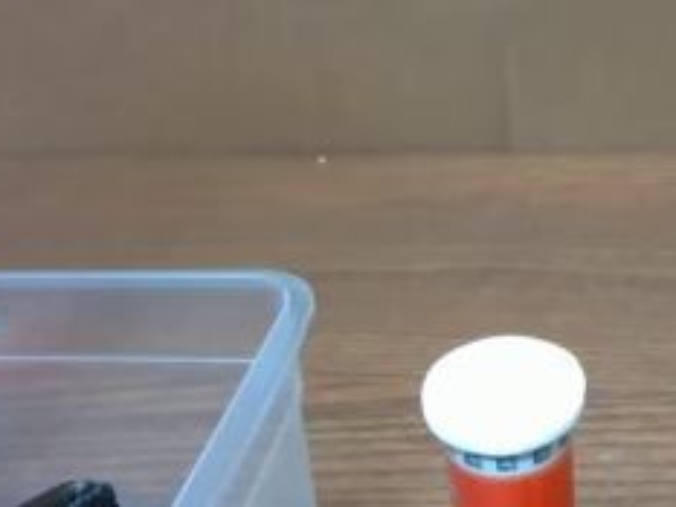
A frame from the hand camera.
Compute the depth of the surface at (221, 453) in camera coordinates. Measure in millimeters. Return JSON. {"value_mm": 252}
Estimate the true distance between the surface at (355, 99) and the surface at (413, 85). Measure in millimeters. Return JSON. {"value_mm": 42}
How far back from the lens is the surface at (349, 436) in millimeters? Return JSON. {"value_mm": 405}
